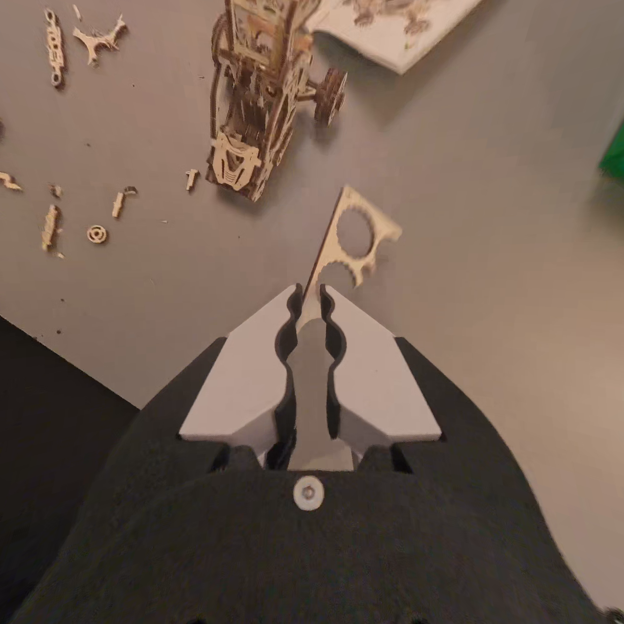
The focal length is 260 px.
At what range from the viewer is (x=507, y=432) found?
0.671 feet

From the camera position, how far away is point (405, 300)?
204mm

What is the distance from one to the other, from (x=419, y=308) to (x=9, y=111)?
33.8 cm

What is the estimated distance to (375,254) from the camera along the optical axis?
20.3cm

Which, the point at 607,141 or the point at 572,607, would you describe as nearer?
the point at 572,607

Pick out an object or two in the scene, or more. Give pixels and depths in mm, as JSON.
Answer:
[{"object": "booklet", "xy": [388, 30], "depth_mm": 183}, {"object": "part-built wooden vehicle model", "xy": [256, 101], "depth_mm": 158}, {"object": "thin wooden scrap sheet", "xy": [363, 236], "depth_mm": 204}]

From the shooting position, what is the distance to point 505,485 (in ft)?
0.178

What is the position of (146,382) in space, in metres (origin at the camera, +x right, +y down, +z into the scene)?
(-0.122, 0.052, 0.194)

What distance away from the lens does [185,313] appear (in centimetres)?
19.6

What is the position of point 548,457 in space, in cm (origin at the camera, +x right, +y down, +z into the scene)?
(18.5, 11.4, 20.5)

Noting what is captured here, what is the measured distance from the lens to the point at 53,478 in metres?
0.194

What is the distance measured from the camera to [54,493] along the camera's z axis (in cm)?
19.4

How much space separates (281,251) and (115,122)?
0.156 metres

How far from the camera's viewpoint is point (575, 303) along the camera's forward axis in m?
0.210

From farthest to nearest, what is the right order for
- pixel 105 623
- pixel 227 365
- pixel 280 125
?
1. pixel 280 125
2. pixel 227 365
3. pixel 105 623

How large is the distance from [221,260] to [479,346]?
0.211 m

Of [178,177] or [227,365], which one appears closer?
[227,365]

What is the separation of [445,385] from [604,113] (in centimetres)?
30.6
